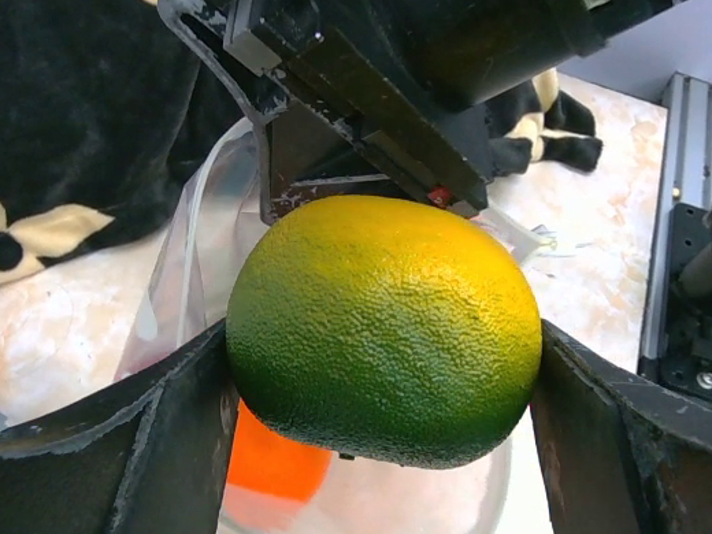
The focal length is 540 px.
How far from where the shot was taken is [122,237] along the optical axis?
0.440 meters

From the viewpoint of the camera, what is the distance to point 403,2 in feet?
0.373

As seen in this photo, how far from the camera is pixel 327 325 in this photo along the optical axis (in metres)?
0.101

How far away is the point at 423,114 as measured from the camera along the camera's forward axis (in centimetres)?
12.1

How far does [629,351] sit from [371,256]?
1.330ft

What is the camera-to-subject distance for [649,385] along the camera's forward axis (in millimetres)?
94

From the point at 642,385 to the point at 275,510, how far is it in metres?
0.315

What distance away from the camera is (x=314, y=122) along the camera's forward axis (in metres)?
0.156

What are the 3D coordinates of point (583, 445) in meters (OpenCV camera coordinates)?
(0.043, 0.033, 0.097)

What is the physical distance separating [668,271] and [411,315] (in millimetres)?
454

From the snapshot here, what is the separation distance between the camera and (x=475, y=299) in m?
0.102

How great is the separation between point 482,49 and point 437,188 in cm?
4.0

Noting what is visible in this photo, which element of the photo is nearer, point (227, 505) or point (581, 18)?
point (581, 18)

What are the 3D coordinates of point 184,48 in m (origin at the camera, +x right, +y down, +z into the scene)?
(-0.122, -0.155, 0.383)

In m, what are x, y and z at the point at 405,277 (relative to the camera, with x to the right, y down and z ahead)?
(0.009, 0.002, 0.101)

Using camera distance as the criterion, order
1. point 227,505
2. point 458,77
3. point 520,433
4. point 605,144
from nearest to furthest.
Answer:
1. point 458,77
2. point 227,505
3. point 520,433
4. point 605,144

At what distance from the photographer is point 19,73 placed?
0.353m

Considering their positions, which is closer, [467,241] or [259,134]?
[467,241]

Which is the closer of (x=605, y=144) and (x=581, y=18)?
(x=581, y=18)

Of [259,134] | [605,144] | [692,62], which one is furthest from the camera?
[692,62]

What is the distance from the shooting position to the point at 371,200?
11.8 centimetres

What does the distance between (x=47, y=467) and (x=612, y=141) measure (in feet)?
1.998

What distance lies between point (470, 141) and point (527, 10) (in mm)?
38
